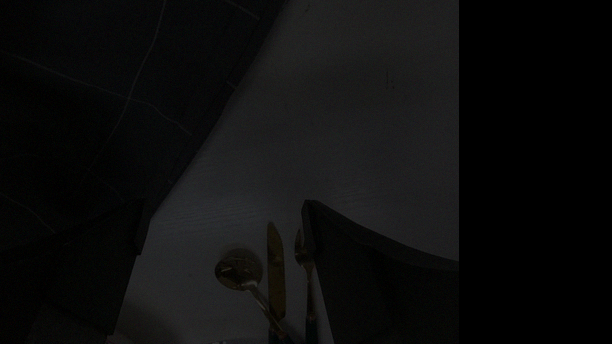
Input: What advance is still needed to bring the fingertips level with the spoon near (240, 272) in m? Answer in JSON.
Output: {"answer_m": 0.010}
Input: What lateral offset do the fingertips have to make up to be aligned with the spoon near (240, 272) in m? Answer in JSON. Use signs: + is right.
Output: {"right_m": 0.010}
